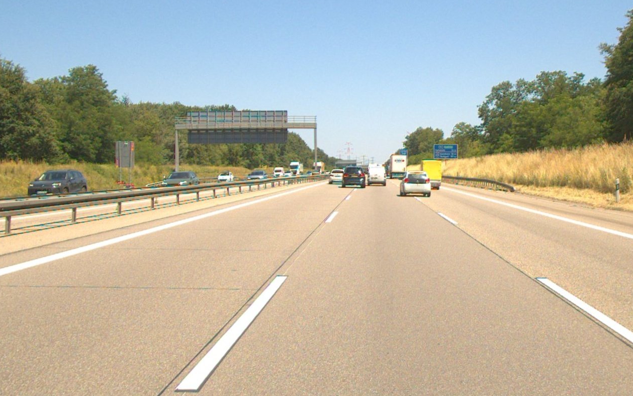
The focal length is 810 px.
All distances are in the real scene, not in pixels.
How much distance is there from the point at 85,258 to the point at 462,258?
6.23 metres

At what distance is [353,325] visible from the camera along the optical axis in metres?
7.95

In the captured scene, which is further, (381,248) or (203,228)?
(203,228)

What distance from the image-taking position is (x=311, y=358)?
6.55 metres

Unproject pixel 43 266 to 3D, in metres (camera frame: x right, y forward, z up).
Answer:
(-4.08, 12.68, -0.97)

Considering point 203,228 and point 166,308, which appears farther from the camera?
point 203,228

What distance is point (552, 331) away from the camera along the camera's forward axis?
7556 mm

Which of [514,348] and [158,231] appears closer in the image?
[514,348]

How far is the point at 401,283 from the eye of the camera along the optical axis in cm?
1069

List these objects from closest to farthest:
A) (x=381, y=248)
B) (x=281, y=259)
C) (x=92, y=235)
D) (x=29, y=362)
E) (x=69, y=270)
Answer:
1. (x=29, y=362)
2. (x=69, y=270)
3. (x=281, y=259)
4. (x=381, y=248)
5. (x=92, y=235)

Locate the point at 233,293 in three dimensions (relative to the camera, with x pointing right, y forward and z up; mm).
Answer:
(-995, 9988, -1094)

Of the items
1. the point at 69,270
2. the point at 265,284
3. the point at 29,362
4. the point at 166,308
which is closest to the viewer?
the point at 29,362

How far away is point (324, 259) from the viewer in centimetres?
1362

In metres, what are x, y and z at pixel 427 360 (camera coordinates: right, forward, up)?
(0.89, 6.50, -1.24)

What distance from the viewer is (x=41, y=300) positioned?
9555 millimetres

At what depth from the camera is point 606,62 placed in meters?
67.4

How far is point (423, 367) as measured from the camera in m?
6.26

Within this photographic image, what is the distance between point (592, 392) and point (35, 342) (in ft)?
15.4

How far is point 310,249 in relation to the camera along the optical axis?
15.3m

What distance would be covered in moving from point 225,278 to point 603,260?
6409mm

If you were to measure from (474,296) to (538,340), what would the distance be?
97.4 inches

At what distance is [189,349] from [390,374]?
5.81 ft

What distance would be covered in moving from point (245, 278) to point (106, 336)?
3.94 m
